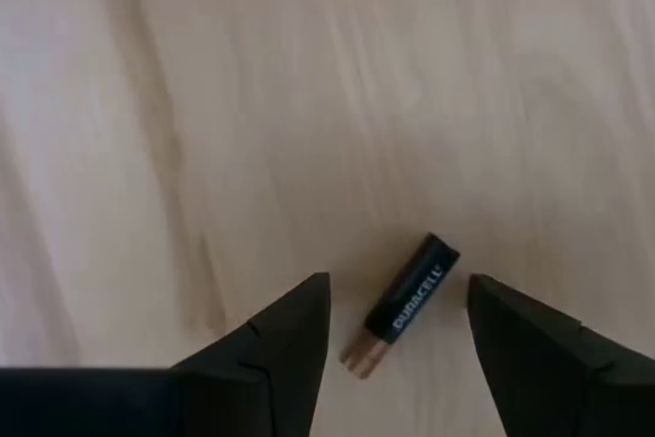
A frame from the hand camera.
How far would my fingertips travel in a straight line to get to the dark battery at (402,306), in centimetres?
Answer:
0.6 cm
